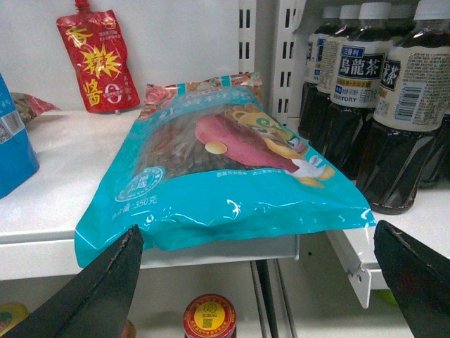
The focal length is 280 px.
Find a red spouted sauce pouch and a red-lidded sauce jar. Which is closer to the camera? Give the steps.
Red spouted sauce pouch: at (95, 59), depth ≈ 45.3 cm
Red-lidded sauce jar: at (209, 317), depth ≈ 37.9 cm
Compare the depths: 37.9 < 45.3
Closer: red-lidded sauce jar
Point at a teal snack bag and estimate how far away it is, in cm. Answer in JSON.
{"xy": [211, 191], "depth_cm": 20.2}
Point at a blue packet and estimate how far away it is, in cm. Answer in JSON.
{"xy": [14, 148], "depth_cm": 28.9}
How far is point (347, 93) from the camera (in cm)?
33.4
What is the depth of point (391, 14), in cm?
36.3
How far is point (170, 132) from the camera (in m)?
0.31
